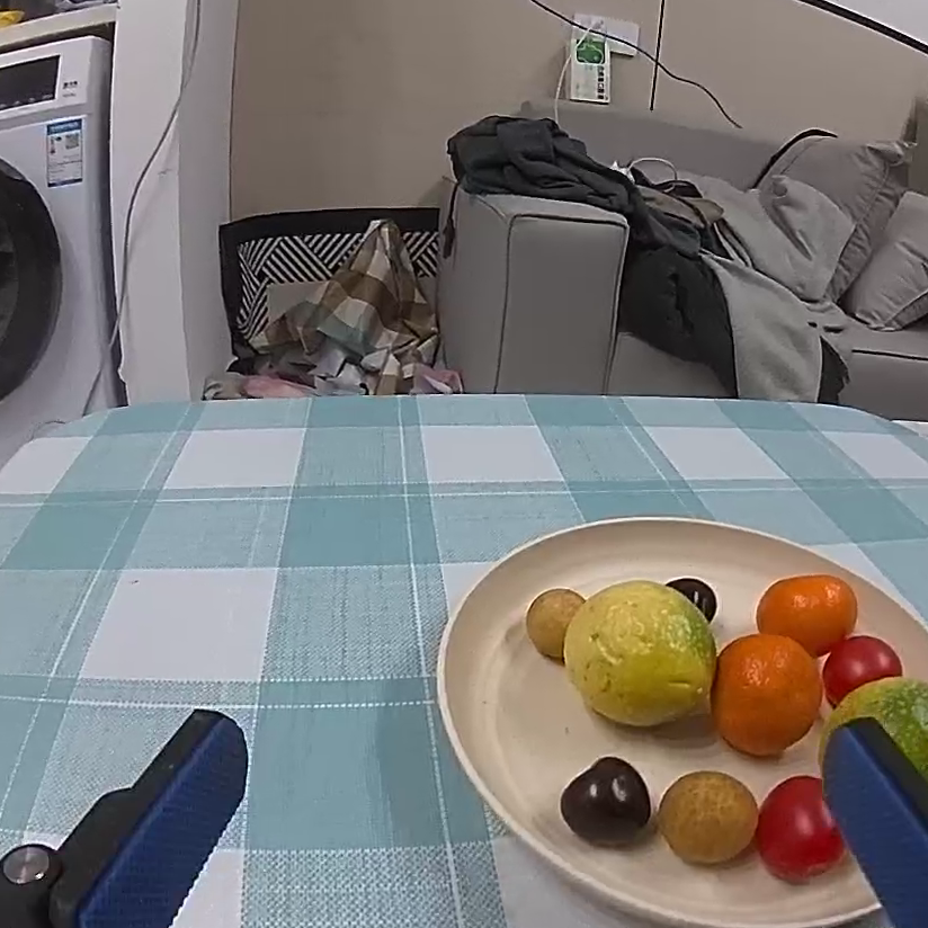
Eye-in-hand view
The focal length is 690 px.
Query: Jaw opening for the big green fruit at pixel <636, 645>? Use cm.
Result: ~5.6 centimeters.
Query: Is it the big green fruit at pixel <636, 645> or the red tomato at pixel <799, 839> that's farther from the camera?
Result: The big green fruit.
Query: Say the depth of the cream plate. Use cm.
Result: ~25.9 centimeters.
